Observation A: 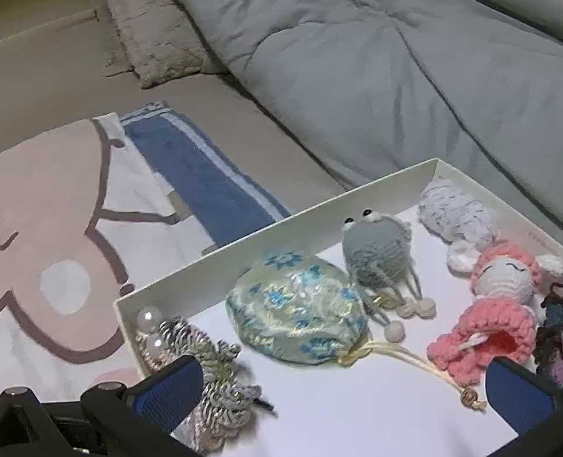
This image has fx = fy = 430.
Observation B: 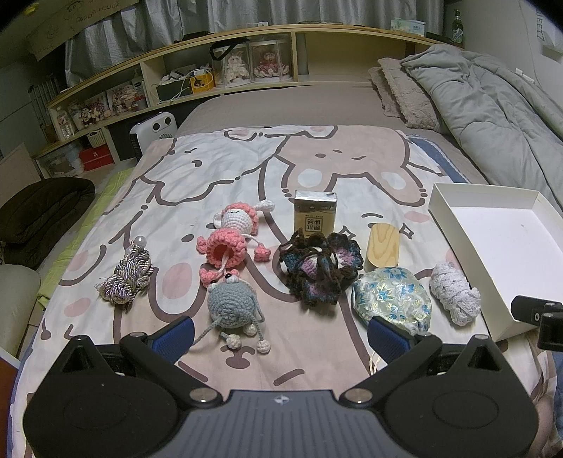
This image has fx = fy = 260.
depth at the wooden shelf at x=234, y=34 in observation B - 80.7 cm
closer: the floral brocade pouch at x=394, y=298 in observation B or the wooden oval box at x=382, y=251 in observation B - the floral brocade pouch
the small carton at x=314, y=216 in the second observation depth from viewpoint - 33.6 cm
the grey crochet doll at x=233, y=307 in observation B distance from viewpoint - 25.0 cm
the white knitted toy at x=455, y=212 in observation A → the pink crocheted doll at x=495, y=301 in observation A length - 11.1 cm
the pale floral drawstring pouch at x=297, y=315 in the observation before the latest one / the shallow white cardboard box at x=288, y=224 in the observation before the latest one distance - 7.6 cm
